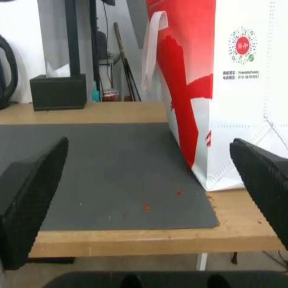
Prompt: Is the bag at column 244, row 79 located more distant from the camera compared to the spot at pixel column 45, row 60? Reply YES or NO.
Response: NO

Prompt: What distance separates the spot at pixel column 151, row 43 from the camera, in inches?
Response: About 14.3 in from the camera.

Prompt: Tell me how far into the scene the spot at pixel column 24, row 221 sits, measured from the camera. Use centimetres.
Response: I'd say 7.6 cm.

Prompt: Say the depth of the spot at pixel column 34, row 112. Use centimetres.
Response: Close to 75.3 cm.

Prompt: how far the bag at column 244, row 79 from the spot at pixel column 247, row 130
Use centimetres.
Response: Best guess: 6.4 cm.

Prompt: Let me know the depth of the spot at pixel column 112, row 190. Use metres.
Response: Estimated at 0.355 m.

